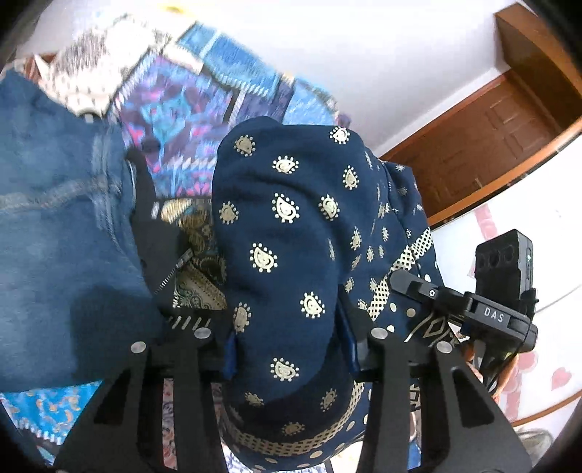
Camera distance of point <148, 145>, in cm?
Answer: 22 centimetres
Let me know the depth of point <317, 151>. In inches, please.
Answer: 4 inches
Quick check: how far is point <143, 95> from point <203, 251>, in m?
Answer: 0.25 metres
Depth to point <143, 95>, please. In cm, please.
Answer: 22 centimetres
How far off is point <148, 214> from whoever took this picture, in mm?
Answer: 187 millimetres
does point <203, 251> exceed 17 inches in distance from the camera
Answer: Nope
